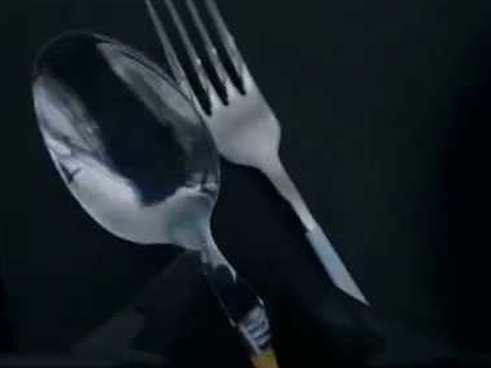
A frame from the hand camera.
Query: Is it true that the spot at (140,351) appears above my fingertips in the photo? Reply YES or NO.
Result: NO.
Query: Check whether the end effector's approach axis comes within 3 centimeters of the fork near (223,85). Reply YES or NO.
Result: NO.
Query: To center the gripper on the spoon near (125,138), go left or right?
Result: Left, no doubt.
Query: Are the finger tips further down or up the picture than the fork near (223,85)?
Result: In the picture, the finger tips appear further down.
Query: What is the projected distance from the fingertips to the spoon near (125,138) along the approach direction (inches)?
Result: Looks like 0.5 inches.
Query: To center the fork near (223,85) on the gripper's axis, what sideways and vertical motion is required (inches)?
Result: It's 0.1 inches left and 1.8 inches up.
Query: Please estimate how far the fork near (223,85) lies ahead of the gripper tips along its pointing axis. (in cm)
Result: That'd be 2.9 centimeters.
